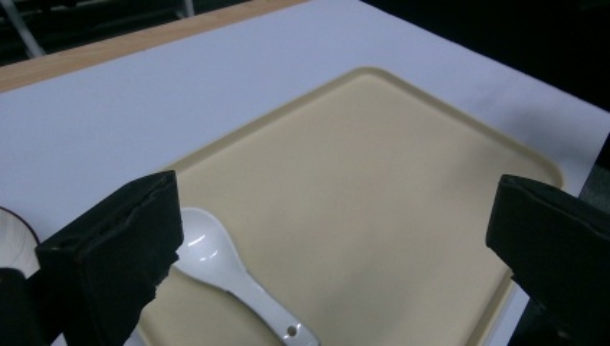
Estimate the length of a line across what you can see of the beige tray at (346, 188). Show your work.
Physical span ≈ 27.0 cm
Edges: (226, 137), (505, 290)
Apparent span = √((505 − 226)² + (290 − 137)²) = 318 px
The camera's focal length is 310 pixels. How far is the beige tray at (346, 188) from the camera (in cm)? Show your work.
Depth = focal length × physical span ÷ apparent span = 310 × 27.0 ÷ 318 = 26.3 cm
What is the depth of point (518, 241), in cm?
7.6
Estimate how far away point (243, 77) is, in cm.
39.4
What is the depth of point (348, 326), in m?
0.211
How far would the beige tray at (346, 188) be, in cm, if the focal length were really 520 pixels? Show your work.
Depth = focal length × physical span ÷ apparent span = 520 × 27.0 ÷ 318 = 44.2 cm
